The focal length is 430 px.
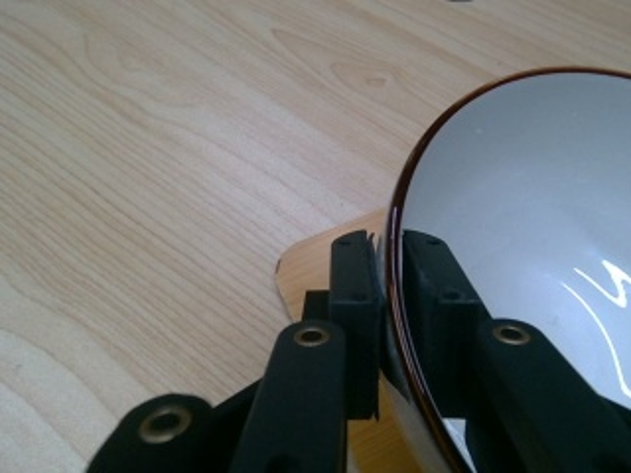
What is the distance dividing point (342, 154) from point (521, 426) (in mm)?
144

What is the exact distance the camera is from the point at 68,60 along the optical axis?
0.213 meters

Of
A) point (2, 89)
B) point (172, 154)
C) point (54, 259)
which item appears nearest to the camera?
point (54, 259)

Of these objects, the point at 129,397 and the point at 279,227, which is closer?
the point at 129,397

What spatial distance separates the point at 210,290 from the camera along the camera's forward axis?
0.156 metres

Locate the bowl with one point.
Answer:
[584, 247]

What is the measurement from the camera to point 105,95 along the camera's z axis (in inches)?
7.95

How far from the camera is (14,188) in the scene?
0.180 meters

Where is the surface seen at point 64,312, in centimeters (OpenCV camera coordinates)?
(-8.7, 2.6, 15.5)

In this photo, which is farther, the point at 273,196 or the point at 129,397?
the point at 273,196

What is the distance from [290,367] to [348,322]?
17 millimetres

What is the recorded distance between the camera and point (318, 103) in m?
0.195

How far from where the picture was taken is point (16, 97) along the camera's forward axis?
203mm

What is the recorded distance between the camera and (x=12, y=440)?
0.450 ft

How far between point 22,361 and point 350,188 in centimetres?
12.8

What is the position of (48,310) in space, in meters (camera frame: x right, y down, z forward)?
(-0.092, 0.026, 0.156)

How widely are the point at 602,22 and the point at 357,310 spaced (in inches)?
9.43

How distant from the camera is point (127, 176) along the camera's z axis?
18.1 centimetres
